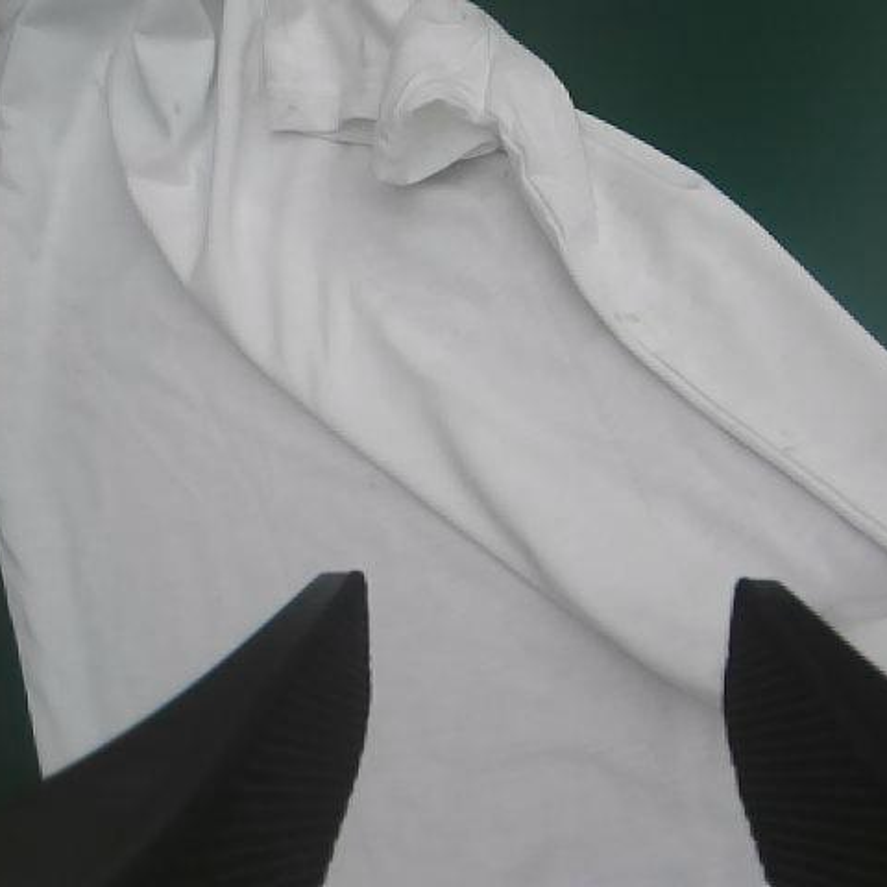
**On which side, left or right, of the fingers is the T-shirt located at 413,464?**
Left.

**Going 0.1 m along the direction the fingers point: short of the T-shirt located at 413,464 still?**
Yes.

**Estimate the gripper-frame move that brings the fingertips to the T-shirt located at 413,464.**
Left: 0.050 m, down: 0.075 m and forward: 0.218 m.

